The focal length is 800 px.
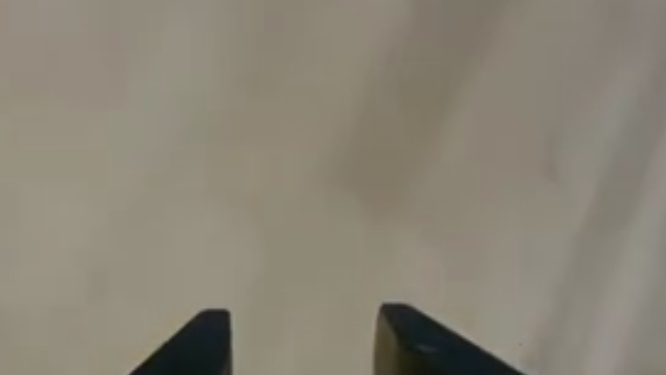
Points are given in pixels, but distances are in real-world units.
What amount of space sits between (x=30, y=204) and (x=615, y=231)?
1.018 ft

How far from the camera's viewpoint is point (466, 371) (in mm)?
85

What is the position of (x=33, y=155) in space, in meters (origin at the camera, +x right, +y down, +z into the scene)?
(-0.133, -0.014, 0.336)

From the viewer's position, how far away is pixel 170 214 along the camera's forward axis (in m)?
0.356

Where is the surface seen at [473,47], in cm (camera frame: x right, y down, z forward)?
(7.5, -7.6, 45.3)

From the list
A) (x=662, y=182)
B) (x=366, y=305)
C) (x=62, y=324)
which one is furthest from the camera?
(x=662, y=182)

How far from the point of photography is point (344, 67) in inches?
16.36

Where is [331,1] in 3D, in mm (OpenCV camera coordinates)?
(-2, -98, 423)

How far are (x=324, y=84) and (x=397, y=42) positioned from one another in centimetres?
5.2

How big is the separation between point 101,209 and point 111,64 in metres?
0.070

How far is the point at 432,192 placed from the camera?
416mm

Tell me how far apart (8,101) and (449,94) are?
228mm

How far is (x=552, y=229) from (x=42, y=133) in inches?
10.50

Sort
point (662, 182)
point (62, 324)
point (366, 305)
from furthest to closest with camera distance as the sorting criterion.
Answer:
1. point (662, 182)
2. point (366, 305)
3. point (62, 324)

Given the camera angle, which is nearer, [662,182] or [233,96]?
[233,96]

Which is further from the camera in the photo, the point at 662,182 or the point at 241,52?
the point at 662,182

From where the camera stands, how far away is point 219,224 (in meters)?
0.364

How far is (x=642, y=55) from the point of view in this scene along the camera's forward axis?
50.3cm

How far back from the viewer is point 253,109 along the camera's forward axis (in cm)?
38.8

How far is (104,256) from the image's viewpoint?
33.7 cm

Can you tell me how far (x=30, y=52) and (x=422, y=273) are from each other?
0.215 m

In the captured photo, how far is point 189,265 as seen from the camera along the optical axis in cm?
35.3
